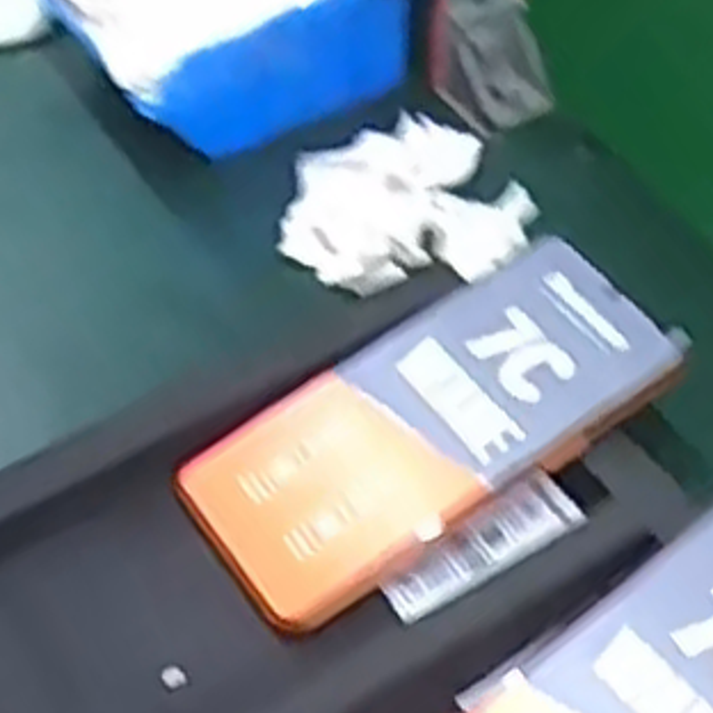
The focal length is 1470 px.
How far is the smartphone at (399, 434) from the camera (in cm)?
49.3
